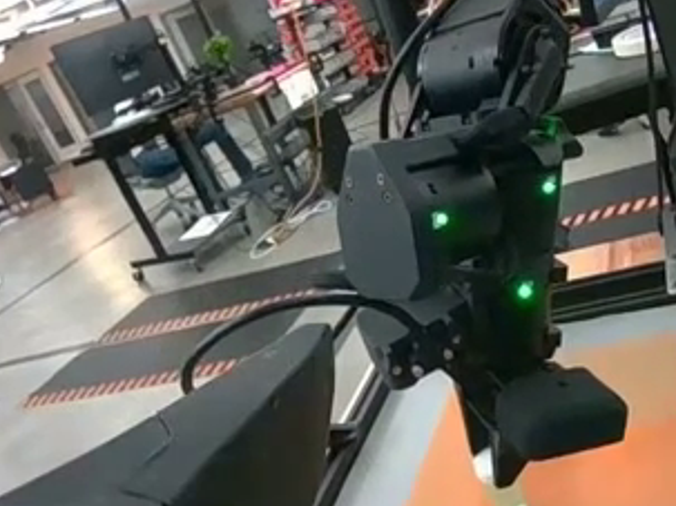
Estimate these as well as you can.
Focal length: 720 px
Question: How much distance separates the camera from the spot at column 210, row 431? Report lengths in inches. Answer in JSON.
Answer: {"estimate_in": 2.9}

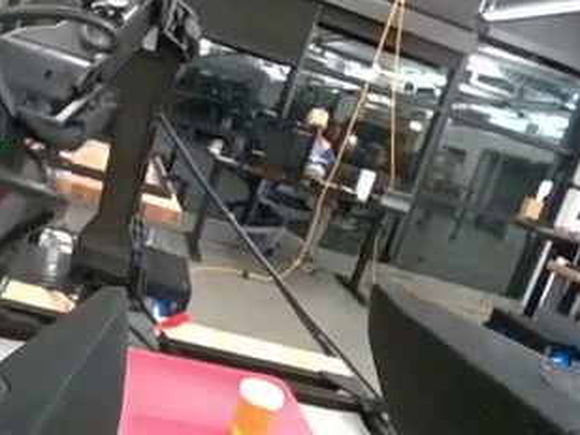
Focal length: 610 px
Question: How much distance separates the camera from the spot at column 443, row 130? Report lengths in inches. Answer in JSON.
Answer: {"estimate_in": 203.1}

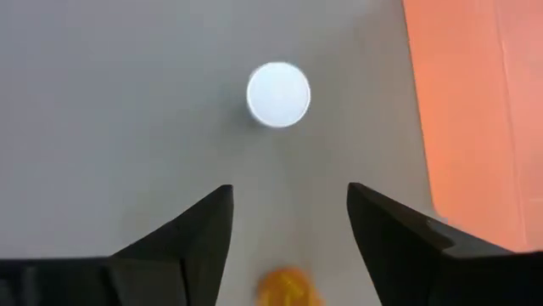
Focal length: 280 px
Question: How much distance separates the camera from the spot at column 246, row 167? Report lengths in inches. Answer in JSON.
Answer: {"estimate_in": 6.8}

